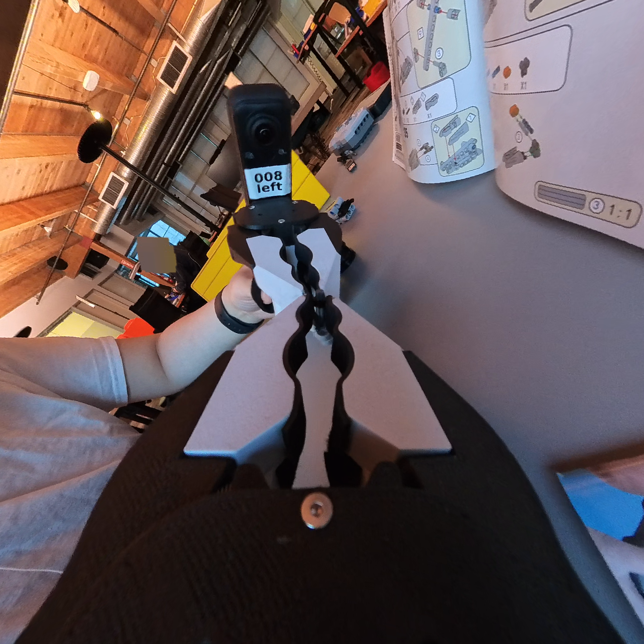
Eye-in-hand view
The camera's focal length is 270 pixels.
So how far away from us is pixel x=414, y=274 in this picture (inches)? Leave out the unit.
7.6
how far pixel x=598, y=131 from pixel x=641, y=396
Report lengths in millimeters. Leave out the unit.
91
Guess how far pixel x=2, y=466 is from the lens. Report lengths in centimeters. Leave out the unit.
26.4
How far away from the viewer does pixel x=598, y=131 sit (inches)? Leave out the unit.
3.8
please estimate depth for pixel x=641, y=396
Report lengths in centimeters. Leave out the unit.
8.3
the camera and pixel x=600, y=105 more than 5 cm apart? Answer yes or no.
Yes
